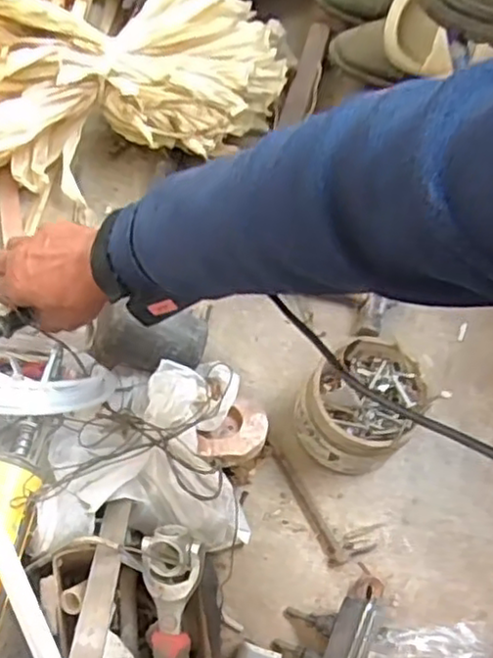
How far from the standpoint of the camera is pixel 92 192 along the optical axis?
2.549 feet

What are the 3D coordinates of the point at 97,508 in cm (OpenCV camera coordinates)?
(-12.0, 14.5, 51.4)

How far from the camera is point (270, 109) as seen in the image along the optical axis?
0.82 metres

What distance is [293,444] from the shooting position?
671mm

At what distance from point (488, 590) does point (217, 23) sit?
2.006ft

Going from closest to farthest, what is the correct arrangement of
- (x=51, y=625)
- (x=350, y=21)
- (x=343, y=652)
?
(x=51, y=625)
(x=343, y=652)
(x=350, y=21)

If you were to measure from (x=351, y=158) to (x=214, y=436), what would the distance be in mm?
332

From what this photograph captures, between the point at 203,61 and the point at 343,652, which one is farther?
the point at 203,61

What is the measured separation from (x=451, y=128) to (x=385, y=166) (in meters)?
0.03

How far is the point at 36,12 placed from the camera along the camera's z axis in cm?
69.0

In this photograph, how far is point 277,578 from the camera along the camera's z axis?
0.60 meters

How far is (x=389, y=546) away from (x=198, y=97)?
0.49 m

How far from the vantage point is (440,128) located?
320mm

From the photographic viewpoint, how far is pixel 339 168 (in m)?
0.35

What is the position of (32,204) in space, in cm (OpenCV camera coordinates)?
(-23.8, -13.2, 76.4)

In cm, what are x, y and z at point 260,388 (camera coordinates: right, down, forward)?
(1.4, 6.6, 70.5)

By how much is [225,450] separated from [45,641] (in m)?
0.23

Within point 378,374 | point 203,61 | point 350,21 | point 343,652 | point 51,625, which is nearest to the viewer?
point 51,625

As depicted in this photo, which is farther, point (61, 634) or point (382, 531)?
point (382, 531)

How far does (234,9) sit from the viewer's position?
753mm

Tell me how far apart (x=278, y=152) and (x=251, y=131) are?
0.48 m

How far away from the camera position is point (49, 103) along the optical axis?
0.71 meters

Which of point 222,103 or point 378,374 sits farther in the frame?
point 222,103
